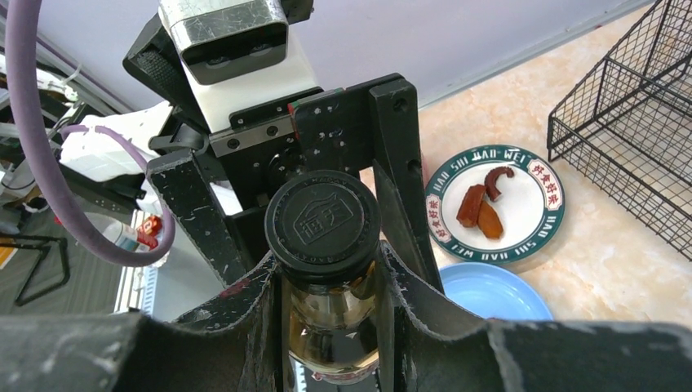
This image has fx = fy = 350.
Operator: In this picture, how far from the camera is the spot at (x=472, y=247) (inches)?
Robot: 20.5 inches.
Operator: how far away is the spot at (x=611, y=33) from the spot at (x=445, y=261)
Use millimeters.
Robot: 486 millimeters.
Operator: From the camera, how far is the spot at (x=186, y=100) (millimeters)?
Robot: 226 millimeters.
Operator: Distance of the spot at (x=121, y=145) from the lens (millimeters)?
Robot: 336 millimeters.
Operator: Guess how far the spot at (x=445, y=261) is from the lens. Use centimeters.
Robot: 53.7 centimeters.
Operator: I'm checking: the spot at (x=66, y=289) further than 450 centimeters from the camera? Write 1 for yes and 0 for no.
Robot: 0
